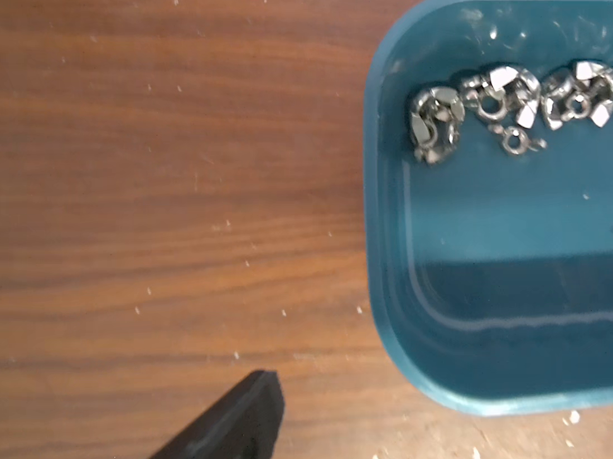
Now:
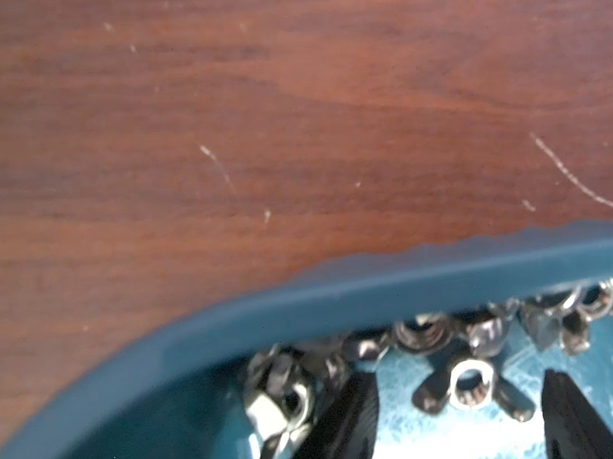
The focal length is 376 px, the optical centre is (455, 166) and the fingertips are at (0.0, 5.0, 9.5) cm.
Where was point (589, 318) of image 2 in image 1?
[576, 116]
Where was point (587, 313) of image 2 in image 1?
[574, 113]
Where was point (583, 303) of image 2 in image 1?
[573, 109]
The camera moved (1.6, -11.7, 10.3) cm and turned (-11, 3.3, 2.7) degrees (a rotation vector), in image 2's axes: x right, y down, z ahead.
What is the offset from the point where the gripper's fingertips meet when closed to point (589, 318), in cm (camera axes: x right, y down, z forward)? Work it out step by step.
In image 1: (576, 116)
Lens distortion: small
Corrected for the turn = (576, 116) rotated by (11, -3.3, -2.7) degrees = (553, 36)
Parallax in y = 36 - 318 = -282 px
Pixels from centre = 36 - 166 = -130 px
Depth = (focal length · move down - pixels from centre · move ahead) / parallax = (376 · (-11.7) - (-130) · 10.3) / (-282) = (-4399.2 - (-1339)) / (-282) = -3060.2 / (-282) = 10.9 cm
Right of the camera ≈ 3.9 cm
Down from the camera ≈ 4.1 cm
From the fingertips = (right, down, depth) - fingertips = (3.9, 4.1, 10.9) - (0.0, 5.0, 9.5) = (3.9, -0.9, 1.4) cm
Would the fingertips close on that exact spot? no
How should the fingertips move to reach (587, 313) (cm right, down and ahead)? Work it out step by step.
In image 1: (574, 113)
Lens distortion: small
Corrected for the turn = (574, 113) rotated by (11, -3.3, -2.7) degrees = (551, 33)
Parallax in y = 33 - 313 = -280 px
Pixels from centre = 33 - 166 = -133 px
Depth = (focal length · move down - pixels from centre · move ahead) / parallax = (376 · (-11.7) - (-133) · 10.3) / (-280) = (-4399.2 - (-1369.9)) / (-280) = -3029.3 / (-280) = 10.8 cm
Right of the camera ≈ 3.8 cm
Down from the camera ≈ 3.9 cm
From the fingertips = (right, down, depth) - fingertips = (3.8, 3.9, 10.8) - (0.0, 5.0, 9.5) = (3.8, -1.1, 1.3) cm
Would the fingertips close on that exact spot? no
